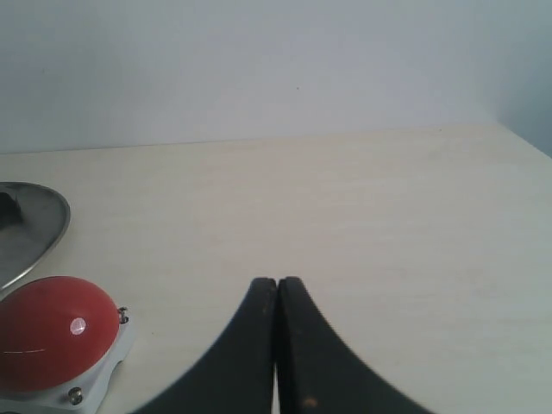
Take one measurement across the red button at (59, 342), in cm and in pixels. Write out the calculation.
Real size ≈ 7.7 cm
Opposite edges: (59, 277), (59, 384)
Size in the image = 384 − 277 = 107 px
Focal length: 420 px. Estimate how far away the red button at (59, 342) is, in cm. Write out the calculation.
Depth = focal length × real size / size in the image = 420 × 7.7 / 107 = 30.2 cm
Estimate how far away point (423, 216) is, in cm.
50.1
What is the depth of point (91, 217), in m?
0.510
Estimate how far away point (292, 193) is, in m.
0.550
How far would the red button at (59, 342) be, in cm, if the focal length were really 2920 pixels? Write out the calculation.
Depth = focal length × real size / size in the image = 2920 × 7.7 / 107 = 210.1 cm
